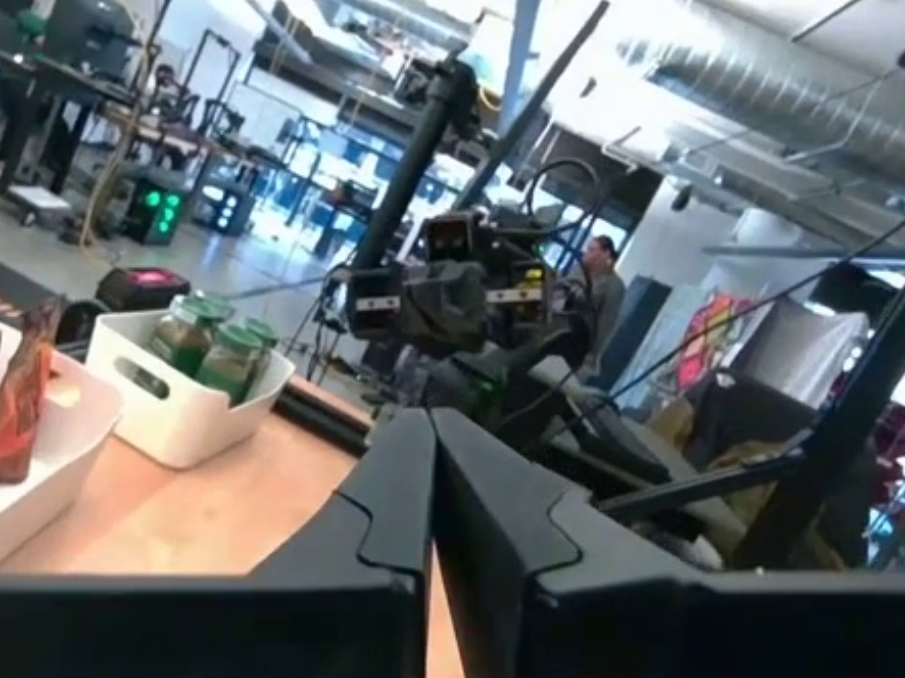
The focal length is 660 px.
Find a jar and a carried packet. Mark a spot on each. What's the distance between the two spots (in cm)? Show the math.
Jar: at (227, 366), depth ≈ 60.6 cm
Carried packet: at (19, 399), depth ≈ 41.8 cm
Offset across the image ≈ 9.6 cm
Depth offset = 60.6 − 41.8 = 18.8 cm
Total distance = √(offset across the image² + depth offset²) = √(9.6² + 18.8²) = 21.1 cm
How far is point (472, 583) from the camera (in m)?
0.08
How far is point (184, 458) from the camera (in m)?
0.56
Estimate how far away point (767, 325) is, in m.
4.70
